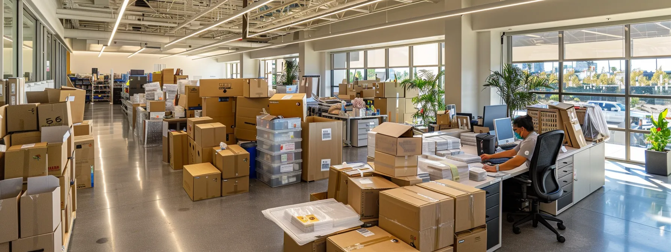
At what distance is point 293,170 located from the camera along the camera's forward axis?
502 cm

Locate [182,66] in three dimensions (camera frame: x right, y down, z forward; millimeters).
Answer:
(-9357, -3639, 23484)

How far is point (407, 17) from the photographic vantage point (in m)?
9.54

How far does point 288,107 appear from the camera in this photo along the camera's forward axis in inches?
207

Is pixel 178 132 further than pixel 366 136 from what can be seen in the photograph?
No

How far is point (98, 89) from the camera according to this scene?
2070cm

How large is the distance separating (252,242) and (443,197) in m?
1.66

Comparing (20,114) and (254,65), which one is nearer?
(20,114)

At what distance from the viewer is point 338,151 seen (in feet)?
17.6

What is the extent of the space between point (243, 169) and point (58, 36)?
9.64m

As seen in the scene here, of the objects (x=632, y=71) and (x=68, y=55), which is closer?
(x=632, y=71)

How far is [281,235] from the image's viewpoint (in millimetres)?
3311

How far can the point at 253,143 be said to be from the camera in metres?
5.51

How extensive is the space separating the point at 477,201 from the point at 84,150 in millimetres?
4479

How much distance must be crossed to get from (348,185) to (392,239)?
65 cm

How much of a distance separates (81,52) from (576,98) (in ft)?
76.0

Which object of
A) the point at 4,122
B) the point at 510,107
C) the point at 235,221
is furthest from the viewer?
the point at 510,107

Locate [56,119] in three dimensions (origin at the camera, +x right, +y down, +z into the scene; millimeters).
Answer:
(-2251, -56, 3092)

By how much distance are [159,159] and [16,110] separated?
366cm

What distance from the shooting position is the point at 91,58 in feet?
69.1

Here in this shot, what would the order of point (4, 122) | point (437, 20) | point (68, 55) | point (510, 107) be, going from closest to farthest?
point (4, 122) < point (510, 107) < point (437, 20) < point (68, 55)

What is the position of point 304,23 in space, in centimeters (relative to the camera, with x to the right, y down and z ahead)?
(-105, -347, 1302)

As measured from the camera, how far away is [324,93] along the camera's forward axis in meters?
14.0
